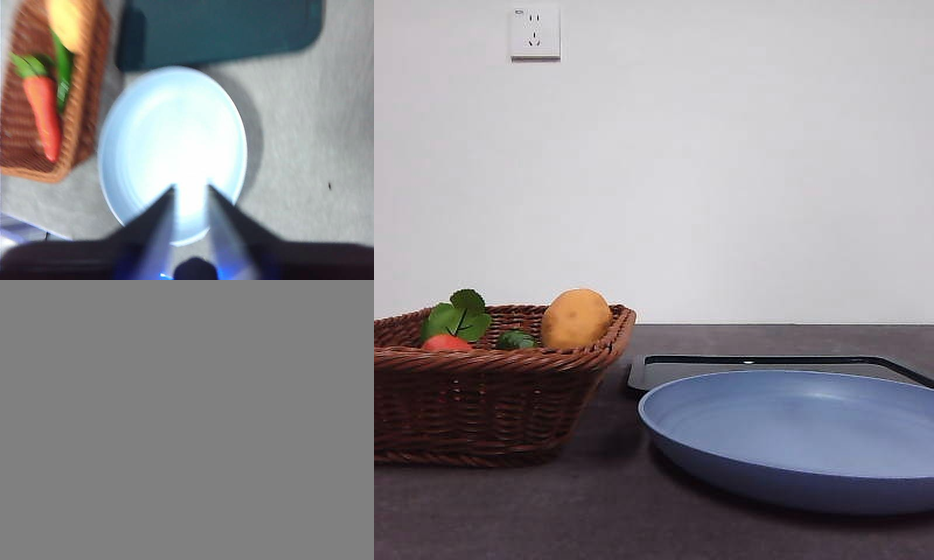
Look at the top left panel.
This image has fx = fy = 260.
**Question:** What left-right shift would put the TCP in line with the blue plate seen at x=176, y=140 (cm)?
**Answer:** 1.9 centimetres to the left

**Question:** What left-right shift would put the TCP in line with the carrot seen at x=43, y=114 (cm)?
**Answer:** 21.8 centimetres to the left

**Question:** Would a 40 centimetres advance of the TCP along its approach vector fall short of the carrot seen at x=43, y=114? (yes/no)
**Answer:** no

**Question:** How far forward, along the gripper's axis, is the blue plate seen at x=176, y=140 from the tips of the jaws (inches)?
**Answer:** approx. 7.6 inches

